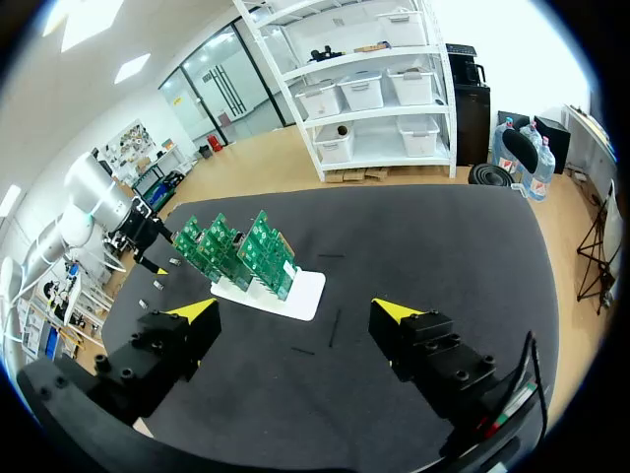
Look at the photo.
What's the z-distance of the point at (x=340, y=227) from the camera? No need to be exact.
I'd estimate 38 centimetres.

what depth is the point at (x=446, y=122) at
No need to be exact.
It's about 112 centimetres away.

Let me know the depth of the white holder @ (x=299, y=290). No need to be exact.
It's 32 centimetres away.

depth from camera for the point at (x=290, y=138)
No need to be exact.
It's 280 centimetres away.

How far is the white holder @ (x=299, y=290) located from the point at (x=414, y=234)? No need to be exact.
The distance is about 21 centimetres.

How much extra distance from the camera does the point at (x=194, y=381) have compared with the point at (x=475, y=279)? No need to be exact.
Approximately 4 centimetres.

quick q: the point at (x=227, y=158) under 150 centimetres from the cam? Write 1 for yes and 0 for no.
0

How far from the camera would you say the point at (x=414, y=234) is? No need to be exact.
Estimated at 30 centimetres.

